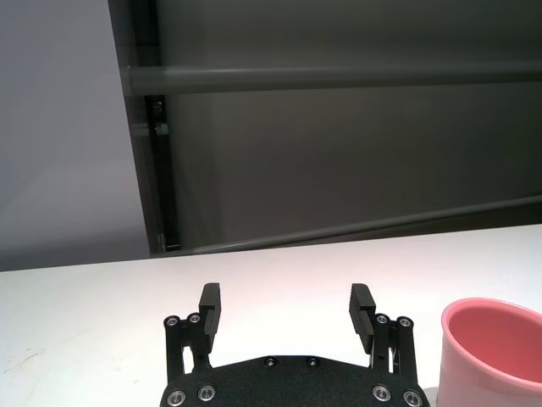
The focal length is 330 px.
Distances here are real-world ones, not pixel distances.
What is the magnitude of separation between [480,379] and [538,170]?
1.326 meters

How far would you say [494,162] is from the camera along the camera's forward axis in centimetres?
109.9

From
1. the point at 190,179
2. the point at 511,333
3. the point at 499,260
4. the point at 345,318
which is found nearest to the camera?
the point at 511,333

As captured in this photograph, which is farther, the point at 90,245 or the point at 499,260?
the point at 90,245

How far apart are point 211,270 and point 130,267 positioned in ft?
0.344

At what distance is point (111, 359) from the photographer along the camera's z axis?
0.913 ft

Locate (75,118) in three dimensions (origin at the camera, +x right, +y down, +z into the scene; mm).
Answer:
(-246, -108, 421)

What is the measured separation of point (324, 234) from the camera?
79.2cm

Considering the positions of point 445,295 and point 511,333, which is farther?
point 445,295

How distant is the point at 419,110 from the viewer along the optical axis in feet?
3.144

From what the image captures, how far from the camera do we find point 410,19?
87.2cm

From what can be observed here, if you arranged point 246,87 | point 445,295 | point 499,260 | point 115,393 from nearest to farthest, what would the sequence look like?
point 115,393 < point 445,295 < point 499,260 < point 246,87

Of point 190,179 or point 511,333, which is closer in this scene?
point 511,333

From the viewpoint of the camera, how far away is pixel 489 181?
3.671 feet

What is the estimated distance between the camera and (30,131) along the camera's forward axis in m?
0.413

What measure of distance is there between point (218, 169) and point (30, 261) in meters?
0.479

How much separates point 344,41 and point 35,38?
27.13 inches

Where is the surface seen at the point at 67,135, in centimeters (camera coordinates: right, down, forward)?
(-25.9, -8.7, 42.4)

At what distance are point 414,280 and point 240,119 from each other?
0.590 metres

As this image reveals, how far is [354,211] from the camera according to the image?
3.327ft

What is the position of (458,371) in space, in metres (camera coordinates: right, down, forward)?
(0.101, 0.089, 0.174)

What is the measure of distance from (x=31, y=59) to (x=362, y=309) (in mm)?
457

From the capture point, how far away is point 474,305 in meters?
0.209
